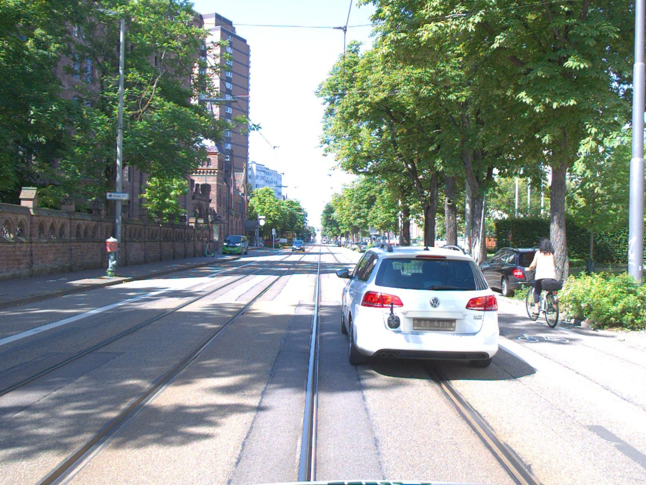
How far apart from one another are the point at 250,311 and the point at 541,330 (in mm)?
5841

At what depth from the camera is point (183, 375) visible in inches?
287

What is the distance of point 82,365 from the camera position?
306 inches

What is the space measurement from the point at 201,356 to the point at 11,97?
19.5 m

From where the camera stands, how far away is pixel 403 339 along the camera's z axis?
669 centimetres

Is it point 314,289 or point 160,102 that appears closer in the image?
point 314,289

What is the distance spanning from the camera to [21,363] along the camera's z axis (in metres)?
7.84

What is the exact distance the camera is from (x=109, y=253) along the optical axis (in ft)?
97.1

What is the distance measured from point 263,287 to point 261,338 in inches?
418

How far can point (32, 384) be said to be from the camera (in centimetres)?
675

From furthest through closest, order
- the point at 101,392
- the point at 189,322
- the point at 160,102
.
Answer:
the point at 160,102, the point at 189,322, the point at 101,392

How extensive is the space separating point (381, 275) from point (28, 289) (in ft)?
44.9

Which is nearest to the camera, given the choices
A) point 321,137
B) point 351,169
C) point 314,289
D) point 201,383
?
point 201,383

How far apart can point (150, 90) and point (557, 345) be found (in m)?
33.4

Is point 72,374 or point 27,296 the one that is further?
point 27,296

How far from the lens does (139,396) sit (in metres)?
6.32

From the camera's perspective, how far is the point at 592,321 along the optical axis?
1330 cm

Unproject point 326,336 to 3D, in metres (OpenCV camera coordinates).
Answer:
(0.06, 1.41, 10.30)

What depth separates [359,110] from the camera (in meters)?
32.4

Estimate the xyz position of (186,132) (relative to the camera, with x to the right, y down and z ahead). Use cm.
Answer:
(-766, -592, 3700)

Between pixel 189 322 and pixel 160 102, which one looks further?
pixel 160 102

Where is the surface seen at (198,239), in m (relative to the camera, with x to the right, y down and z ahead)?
(-9.67, -0.25, 51.20)

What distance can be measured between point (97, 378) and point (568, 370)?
18.0ft
